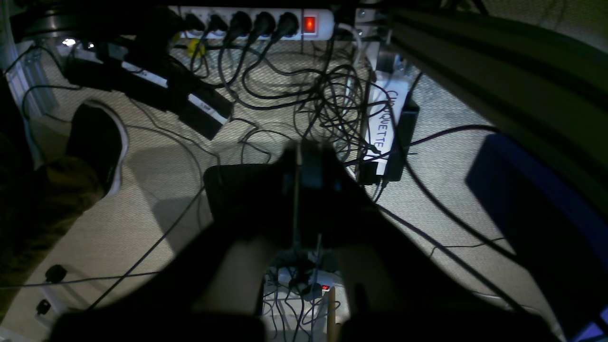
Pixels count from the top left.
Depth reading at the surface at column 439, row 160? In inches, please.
32.0 in.
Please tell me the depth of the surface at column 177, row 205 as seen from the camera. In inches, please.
35.9 in.
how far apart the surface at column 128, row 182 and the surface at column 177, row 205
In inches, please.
6.9 in.
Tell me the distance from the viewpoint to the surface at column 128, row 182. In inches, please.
34.3 in.
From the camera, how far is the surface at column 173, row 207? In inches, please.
36.0 in.
